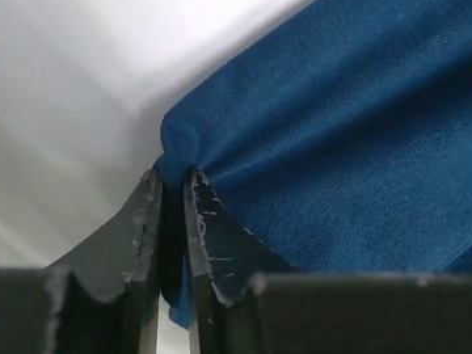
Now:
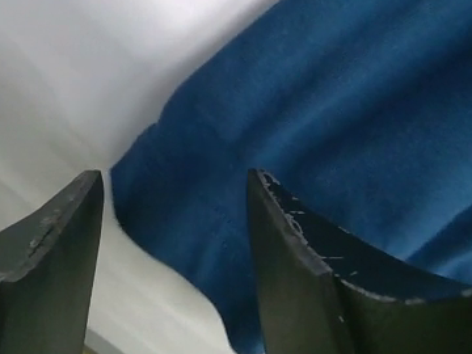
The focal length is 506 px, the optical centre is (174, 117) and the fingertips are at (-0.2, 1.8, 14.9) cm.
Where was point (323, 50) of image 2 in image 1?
[321, 80]
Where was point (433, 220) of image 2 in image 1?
[430, 252]
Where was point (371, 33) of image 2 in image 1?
[374, 66]
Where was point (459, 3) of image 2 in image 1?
out of view
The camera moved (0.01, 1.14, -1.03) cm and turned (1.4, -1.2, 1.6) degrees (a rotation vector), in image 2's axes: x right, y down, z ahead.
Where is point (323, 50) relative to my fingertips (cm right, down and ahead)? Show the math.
Same point in image 1: (321, 80)
Lens distortion: small
With the camera's turn undone = (321, 80) rotated by (-1.4, 1.2, -1.6) degrees = (331, 88)
Disparity in y = 88 - 50 = 38 px
Pixels from centre = 88 - 117 = -29 px
Depth = (focal length * move down - pixels from centre * move ahead) / disparity = (506 * 1.14 - (-29) * (-1.03)) / 38 = (576.84 - 29.87) / 38 = 546.97 / 38 = 14.4 cm
Right of the camera = (x - centre x) * depth / focal length = (323 - 174) * 14.4 / 506 = 4.2 cm
Down from the camera = (y - centre y) * depth / focal length = (50 - 117) * 14.4 / 506 = -1.9 cm
From the fingertips = (right, down, depth) - fingertips = (4.2, -1.9, 14.4) - (-0.2, 1.8, 14.9) = (4.4, -3.7, -0.5) cm
Would closing now pinch that exact spot? no
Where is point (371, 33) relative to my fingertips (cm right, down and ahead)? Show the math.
Same point in image 1: (374, 66)
Lens distortion: small
With the camera's turn undone = (374, 66) rotated by (-1.4, 1.2, -1.6) degrees = (385, 72)
Disparity in y = 72 - 33 = 39 px
Pixels from centre = 72 - 117 = -45 px
Depth = (focal length * move down - pixels from centre * move ahead) / disparity = (506 * 1.14 - (-45) * (-1.03)) / 39 = (576.84 - 46.35) / 39 = 530.49 / 39 = 13.6 cm
Right of the camera = (x - centre x) * depth / focal length = (371 - 174) * 13.6 / 506 = 5.3 cm
Down from the camera = (y - centre y) * depth / focal length = (33 - 117) * 13.6 / 506 = -2.3 cm
From the fingertips = (right, down, depth) - fingertips = (5.3, -2.3, 13.6) - (-0.2, 1.8, 14.9) = (5.5, -4.1, -1.3) cm
Would closing now pinch that exact spot? no
